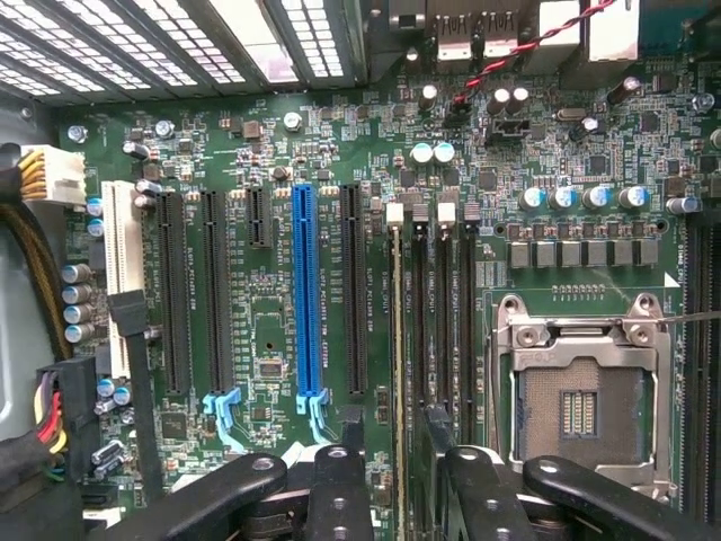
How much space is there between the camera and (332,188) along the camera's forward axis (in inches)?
7.71

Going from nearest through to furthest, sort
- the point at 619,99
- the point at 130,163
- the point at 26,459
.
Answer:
the point at 26,459
the point at 619,99
the point at 130,163

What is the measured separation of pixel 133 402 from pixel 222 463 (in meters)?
0.049

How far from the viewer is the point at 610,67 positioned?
0.536ft

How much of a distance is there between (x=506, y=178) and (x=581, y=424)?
112 millimetres

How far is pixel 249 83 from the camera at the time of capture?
0.612 ft

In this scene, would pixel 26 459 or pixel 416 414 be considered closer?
pixel 26 459

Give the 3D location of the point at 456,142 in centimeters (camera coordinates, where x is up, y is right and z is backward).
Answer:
(5.7, 4.2, -19.0)

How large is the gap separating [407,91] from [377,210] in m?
0.052

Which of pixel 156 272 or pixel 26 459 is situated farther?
pixel 156 272

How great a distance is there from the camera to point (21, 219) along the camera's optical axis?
18.2cm

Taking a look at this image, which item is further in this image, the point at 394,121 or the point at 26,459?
the point at 394,121

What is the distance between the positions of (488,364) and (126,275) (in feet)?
0.529

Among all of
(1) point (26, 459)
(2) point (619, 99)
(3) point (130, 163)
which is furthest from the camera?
(3) point (130, 163)

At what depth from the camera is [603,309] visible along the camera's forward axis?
0.620ft

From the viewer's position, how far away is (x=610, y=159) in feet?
0.610

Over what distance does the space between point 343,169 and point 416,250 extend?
0.048m

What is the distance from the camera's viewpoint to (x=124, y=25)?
136 millimetres

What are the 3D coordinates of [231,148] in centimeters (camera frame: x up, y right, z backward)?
(5.7, -5.7, -19.8)

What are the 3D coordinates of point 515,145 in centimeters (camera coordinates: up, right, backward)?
(5.5, 6.7, -18.9)

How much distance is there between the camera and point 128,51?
15.3cm

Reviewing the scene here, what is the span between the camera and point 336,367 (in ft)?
0.657

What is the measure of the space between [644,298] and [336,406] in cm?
14.2
